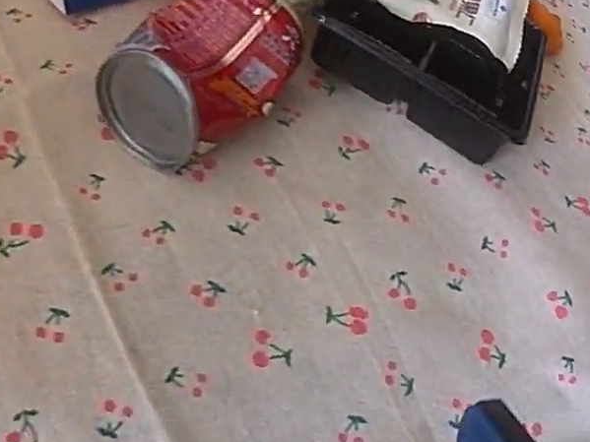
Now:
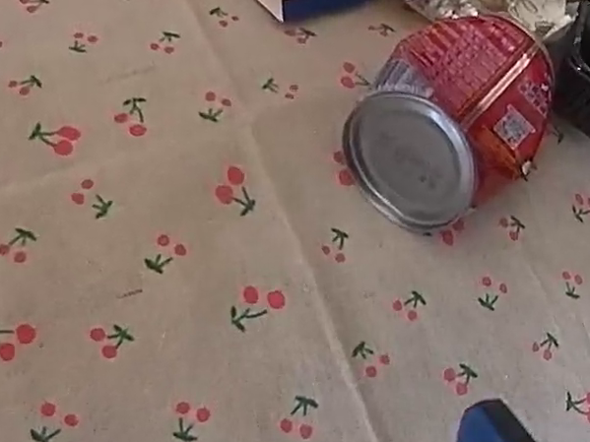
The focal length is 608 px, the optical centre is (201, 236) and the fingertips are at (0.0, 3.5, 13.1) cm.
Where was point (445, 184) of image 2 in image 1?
[180, 127]
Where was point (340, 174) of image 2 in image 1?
[102, 131]
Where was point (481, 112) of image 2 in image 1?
[223, 66]
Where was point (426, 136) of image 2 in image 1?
[158, 86]
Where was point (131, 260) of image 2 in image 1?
out of view
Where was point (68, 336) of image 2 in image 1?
out of view
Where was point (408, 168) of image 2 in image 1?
[150, 117]
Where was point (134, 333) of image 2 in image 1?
out of view
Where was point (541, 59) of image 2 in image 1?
[283, 15]
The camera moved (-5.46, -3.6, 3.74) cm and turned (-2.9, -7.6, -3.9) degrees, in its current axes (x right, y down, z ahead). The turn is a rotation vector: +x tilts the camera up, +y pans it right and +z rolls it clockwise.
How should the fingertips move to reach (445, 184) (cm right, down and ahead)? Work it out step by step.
Same point in image 1: (180, 127)
Lens distortion: too large to triangulate
Estimated depth: about 18.3 cm
Right of the camera: about 7.8 cm
Down from the camera: about -1.7 cm
Offset = (right, down, depth) - fingertips = (7.8, -1.7, 18.3) - (0.0, 3.5, 13.1) = (7.8, -5.2, 5.2) cm
Would the fingertips close on that exact spot? no
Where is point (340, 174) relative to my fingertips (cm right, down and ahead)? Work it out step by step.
Same point in image 1: (102, 131)
Lens distortion: small
With the camera's turn undone = (102, 131) rotated by (2.9, 7.6, 3.9) degrees = (191, 97)
Disparity in x = 191 - 340 = -149 px
Pixels from centre = 191 - 201 = -10 px
Depth = (focal length * move right - pixels from centre * move ahead) / disparity = (608 * (-5.46) - (-10) * 3.74) / (-149) = (-3319.68 - (-37.4)) / (-149) = -3282.28 / (-149) = 22.0 cm
Right of the camera = (x - centre x) * depth / focal length = (340 - 201) * 22.0 / 608 = 5.0 cm
Down from the camera = (y - centre y) * depth / focal length = (174 - 236) * 22.0 / 608 = -2.2 cm
Offset = (right, down, depth) - fingertips = (5.0, -2.2, 22.0) - (0.0, 3.5, 13.1) = (5.0, -5.7, 8.9) cm
Would the fingertips close on that exact spot? no
